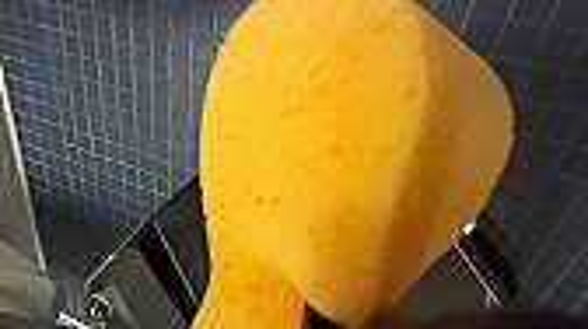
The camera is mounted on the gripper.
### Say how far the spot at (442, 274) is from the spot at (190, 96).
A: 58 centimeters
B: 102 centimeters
A

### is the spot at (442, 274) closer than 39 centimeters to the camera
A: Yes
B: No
A

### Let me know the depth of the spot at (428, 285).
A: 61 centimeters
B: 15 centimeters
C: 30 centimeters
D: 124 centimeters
C

